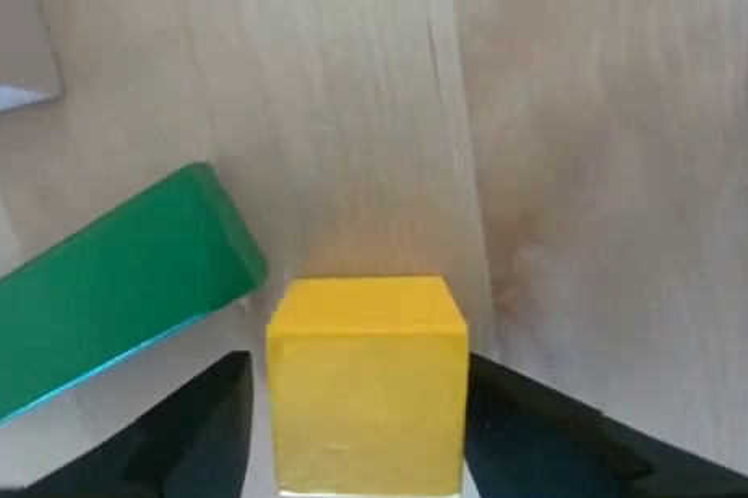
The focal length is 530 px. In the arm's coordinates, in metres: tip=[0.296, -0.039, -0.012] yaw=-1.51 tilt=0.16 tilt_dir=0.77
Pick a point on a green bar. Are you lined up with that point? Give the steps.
Green bar: at (75, 347)
Going straight down, the gripper lands at: (358, 376)
Offset right in the image ≈ -0.053 m
Offset up in the image ≈ 0.009 m
Image right, in the arm's axes = (cos(yaw), sin(yaw)) = (cos(-1.51), sin(-1.51)) = (0.061, -0.998)
Image up, in the arm's axes = (-sin(yaw), cos(yaw)) = (0.998, 0.061)
Move = offset right × image right + offset up × image up = -0.053 × (0.061, -0.998) + 0.009 × (0.998, 0.061) = (0.006, 0.053) m
New position = tip + move = (0.296, -0.039) + (0.006, 0.053) = (0.302, 0.014) m
Distance to move = √(0.006² + 0.053²) = 0.053 m
Lined up (within 0.02 m)? 0.053 ≥ 0.02, so no
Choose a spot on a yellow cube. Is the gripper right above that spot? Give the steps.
Yellow cube: at (367, 382)
Going straight down, the gripper lands at: (358, 376)
Offset right in the image ≈ 0.002 m
Offset up in the image ≈ 0.012 m
Image right, in the arm's axes = (cos(yaw), sin(yaw)) = (cos(-1.51), sin(-1.51)) = (0.061, -0.998)
Image up, in the arm's axes = (-sin(yaw), cos(yaw)) = (0.998, 0.061)
Move = offset right × image right + offset up × image up = 0.002 × (0.061, -0.998) + 0.012 × (0.998, 0.061) = (0.012, -0.001) m
New position = tip + move = (0.296, -0.039) + (0.012, -0.001) = (0.308, -0.040) m
Distance to move = √(0.012² + (-0.001)²) = 0.012 m
Lined up (within 0.02 m)? 0.012 < 0.02, so yes
